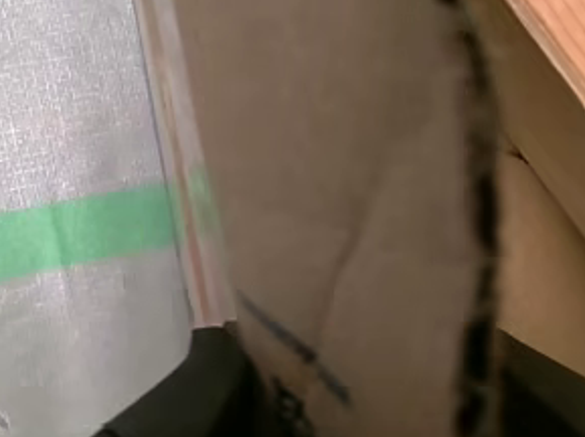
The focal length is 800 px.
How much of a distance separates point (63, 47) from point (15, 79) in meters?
0.017

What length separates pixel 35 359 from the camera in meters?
0.228

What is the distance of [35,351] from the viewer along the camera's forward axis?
0.228 m

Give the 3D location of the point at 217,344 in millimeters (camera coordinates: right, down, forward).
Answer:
(-9, 16, 98)

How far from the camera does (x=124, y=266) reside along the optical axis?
235mm

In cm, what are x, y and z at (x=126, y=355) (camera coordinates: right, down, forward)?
(-4.9, 4.0, 23.4)

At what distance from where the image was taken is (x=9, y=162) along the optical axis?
0.230 metres

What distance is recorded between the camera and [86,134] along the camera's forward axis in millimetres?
235

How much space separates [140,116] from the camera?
239 millimetres

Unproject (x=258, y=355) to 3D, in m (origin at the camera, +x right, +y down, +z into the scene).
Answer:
(-0.004, 0.016, 0.093)

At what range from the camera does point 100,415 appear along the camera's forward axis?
0.231 meters

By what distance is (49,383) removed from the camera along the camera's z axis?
229 mm

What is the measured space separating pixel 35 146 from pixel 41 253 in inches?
1.23

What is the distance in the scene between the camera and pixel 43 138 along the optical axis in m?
0.233

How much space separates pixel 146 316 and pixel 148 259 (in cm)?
1.7

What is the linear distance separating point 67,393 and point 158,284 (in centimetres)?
4.1
